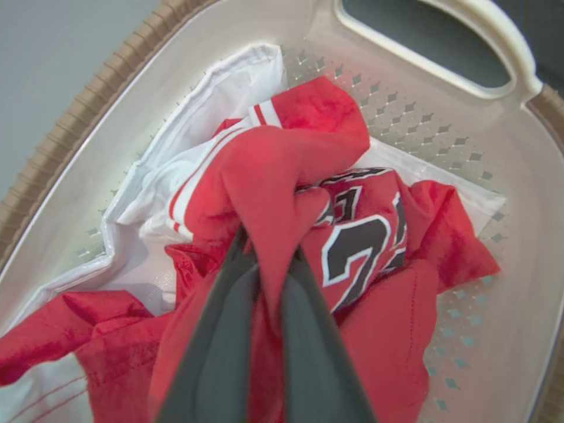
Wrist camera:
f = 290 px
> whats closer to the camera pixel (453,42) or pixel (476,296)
pixel (453,42)
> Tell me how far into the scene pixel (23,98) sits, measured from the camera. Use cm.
about 25.5 cm
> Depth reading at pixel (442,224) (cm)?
about 17.9 cm
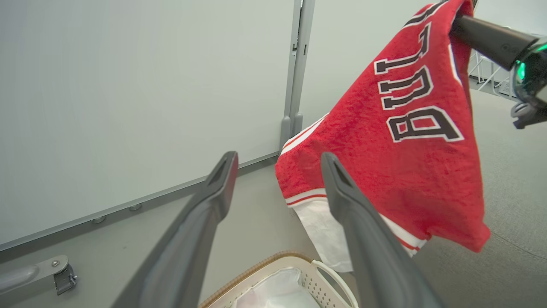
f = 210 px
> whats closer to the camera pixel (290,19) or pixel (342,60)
pixel (290,19)
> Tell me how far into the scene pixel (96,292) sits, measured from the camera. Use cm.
about 46.7 cm
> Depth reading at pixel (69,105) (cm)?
about 42.7 cm
